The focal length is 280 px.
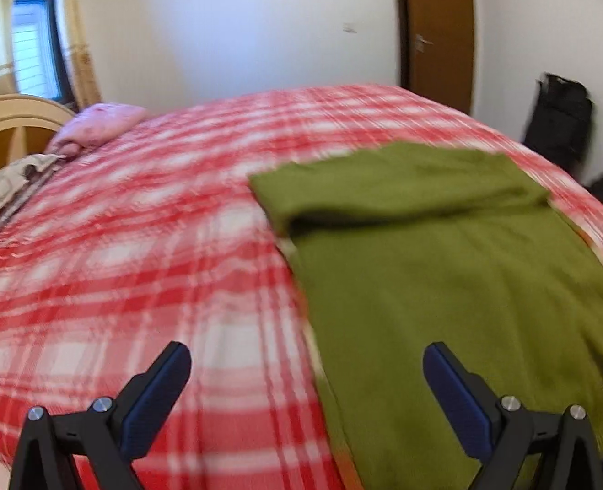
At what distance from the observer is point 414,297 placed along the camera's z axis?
0.664 feet

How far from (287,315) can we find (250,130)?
1.782 ft

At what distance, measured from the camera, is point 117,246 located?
31.0 centimetres

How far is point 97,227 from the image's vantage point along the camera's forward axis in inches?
14.23

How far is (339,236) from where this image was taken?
0.27 meters

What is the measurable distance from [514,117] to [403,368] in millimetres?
2859

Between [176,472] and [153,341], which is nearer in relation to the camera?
[176,472]

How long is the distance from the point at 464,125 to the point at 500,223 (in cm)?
49.0

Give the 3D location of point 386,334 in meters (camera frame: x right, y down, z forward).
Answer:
(0.059, 0.062, 0.182)

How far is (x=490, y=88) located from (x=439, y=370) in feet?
10.33

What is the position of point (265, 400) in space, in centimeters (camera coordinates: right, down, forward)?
(-2.3, 9.8, 15.8)

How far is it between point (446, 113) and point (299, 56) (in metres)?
1.69

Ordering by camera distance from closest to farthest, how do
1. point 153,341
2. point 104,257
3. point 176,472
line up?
point 176,472 → point 153,341 → point 104,257

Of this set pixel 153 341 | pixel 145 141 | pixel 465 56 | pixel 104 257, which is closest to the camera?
pixel 153 341

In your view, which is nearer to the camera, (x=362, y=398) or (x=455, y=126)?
(x=362, y=398)

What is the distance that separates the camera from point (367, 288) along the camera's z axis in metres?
0.22

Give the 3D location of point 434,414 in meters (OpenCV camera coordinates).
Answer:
(0.081, 0.101, 0.133)

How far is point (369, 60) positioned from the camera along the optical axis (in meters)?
1.96

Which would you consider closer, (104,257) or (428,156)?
(104,257)

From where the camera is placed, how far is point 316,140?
507 millimetres

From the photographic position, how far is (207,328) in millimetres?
204

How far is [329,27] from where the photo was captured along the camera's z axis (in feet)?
5.73

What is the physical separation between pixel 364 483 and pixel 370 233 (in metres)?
0.21
